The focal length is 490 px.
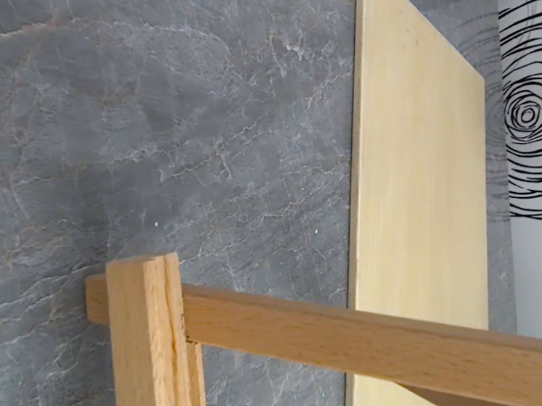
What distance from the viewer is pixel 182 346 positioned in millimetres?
186

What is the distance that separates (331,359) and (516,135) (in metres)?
0.705

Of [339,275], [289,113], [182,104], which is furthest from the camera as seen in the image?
[339,275]

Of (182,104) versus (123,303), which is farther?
(182,104)

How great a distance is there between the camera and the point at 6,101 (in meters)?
0.193

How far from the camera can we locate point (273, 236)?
312 mm

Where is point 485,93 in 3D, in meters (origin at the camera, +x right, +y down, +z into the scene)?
(0.288, -0.138, 0.657)

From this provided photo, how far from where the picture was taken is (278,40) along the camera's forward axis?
32.7 cm

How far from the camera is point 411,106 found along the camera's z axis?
1.520 feet

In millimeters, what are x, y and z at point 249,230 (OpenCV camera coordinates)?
(-13, 16, 296)

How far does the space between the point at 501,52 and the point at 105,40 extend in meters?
0.727

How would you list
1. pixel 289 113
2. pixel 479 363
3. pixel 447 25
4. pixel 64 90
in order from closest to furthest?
pixel 479 363 → pixel 64 90 → pixel 289 113 → pixel 447 25

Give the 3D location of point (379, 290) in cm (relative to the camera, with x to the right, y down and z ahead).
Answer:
(8.8, 6.7, 39.9)

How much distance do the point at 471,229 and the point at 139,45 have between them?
17.95 inches

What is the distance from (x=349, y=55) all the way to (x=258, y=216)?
170 millimetres

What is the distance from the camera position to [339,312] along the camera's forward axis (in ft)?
0.600

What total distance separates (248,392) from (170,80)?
6.79 inches

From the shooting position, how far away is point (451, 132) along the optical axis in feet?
1.767

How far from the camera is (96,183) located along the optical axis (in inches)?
8.69

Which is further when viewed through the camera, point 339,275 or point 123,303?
point 339,275

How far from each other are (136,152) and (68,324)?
80 millimetres

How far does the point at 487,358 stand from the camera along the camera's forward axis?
0.532 ft

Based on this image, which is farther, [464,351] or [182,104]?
[182,104]
